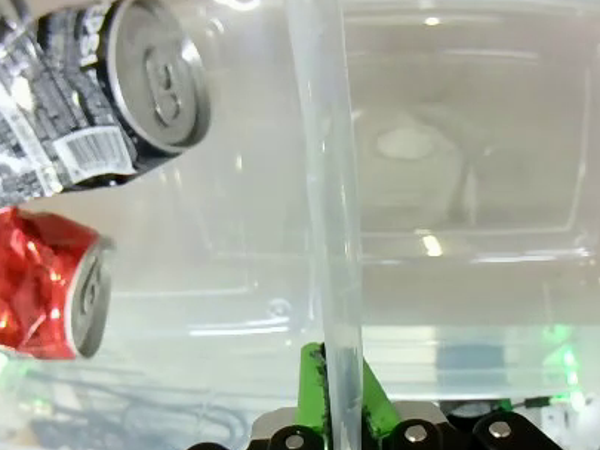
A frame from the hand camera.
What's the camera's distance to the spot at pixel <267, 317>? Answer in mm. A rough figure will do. 325 millimeters.
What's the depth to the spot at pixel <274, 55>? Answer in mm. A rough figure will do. 266 millimeters.
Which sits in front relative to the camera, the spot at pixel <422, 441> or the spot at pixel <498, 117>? The spot at pixel <422, 441>.
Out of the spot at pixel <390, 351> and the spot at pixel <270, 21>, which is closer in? The spot at pixel <270, 21>.
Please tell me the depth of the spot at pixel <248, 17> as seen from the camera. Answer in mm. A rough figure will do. 258 millimeters.
